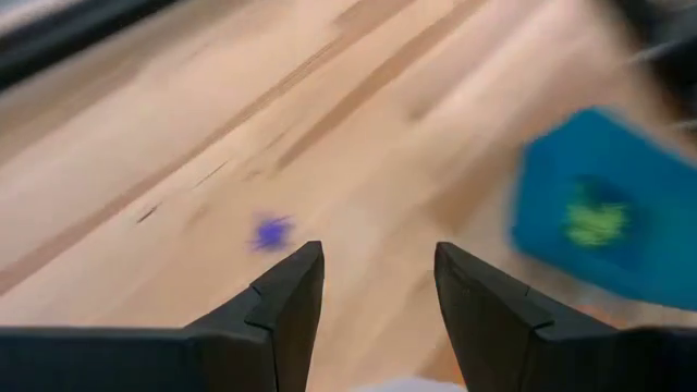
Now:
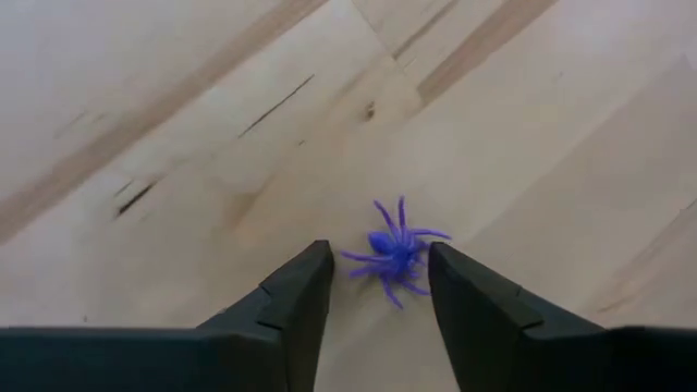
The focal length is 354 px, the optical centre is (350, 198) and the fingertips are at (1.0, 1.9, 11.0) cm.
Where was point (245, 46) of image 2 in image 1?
[201, 148]
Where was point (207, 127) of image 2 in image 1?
[181, 183]
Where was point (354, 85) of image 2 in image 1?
[248, 162]
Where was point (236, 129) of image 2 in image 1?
[194, 183]
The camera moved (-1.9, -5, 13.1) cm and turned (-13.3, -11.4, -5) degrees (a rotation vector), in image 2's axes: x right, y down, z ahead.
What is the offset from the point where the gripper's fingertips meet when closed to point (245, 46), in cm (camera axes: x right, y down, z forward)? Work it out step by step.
Match in image 1: (201, 148)
Lens distortion: small, but there's too little parallax to triangulate reliably
Depth ~ 9.9 cm
Right of the camera = (x - centre x) * depth / focal length = (245 - 350) * 9.9 / 354 = -2.9 cm
Down from the camera = (y - centre y) * depth / focal length = (46 - 198) * 9.9 / 354 = -4.3 cm
From the fingertips = (right, down, depth) - fingertips = (-2.9, -4.3, 9.9) - (1.0, 1.9, 11.0) = (-3.9, -6.2, -1.1) cm
Between the fingers? no
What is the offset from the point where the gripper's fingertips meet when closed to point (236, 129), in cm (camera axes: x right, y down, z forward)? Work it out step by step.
Match in image 1: (194, 183)
Lens distortion: small
Without the rotation = (194, 183) rotated by (13.3, 11.4, 5) degrees = (273, 91)
Disparity in y = 91 - 129 = -38 px
Pixels from centre = 91 - 198 = -107 px
Depth = (focal length * move down - pixels from centre * move ahead) / disparity = (354 * (-5) - (-107) * 13.1) / (-38) = (-1770 - (-1401.7)) / (-38) = -368.3 / (-38) = 9.7 cm
Right of the camera = (x - centre x) * depth / focal length = (236 - 350) * 9.7 / 354 = -3.1 cm
Down from the camera = (y - centre y) * depth / focal length = (129 - 198) * 9.7 / 354 = -1.9 cm
From the fingertips = (right, down, depth) - fingertips = (-3.1, -1.9, 9.7) - (1.0, 1.9, 11.0) = (-4.1, -3.8, -1.3) cm
Between the fingers? no
